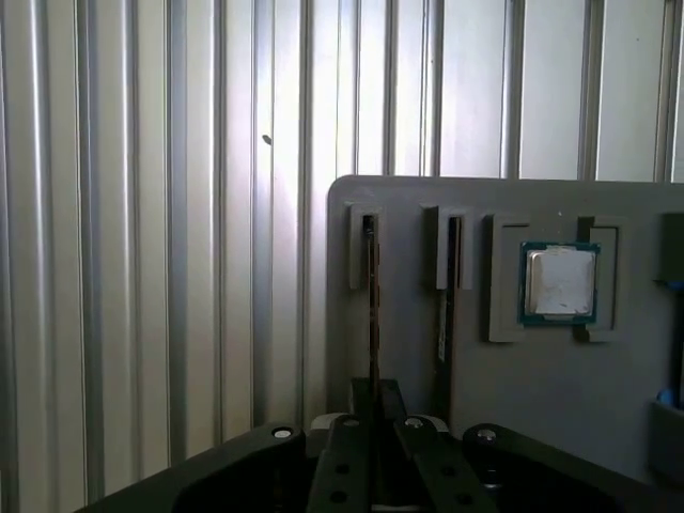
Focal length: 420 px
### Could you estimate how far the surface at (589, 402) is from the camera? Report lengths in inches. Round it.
8 in

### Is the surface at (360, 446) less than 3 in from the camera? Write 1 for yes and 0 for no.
0

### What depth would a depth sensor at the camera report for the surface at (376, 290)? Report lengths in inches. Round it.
7 in

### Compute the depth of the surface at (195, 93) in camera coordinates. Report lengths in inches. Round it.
8 in

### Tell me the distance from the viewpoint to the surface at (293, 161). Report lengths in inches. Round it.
8 in

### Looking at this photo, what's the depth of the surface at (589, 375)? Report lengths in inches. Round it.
8 in

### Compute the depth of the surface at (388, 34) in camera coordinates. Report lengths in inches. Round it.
8 in

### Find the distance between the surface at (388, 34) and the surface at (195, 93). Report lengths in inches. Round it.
4 in

